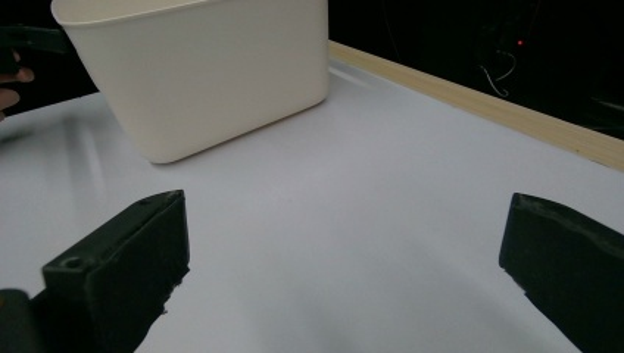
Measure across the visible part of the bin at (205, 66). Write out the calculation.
Real size ≈ 24.4 cm
Edge pixels: (94, 82), (327, 82)
Apparent size = 327 − 94 = 233 px
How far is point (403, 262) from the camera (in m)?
0.231
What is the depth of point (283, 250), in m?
0.250
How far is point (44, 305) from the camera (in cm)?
5.5
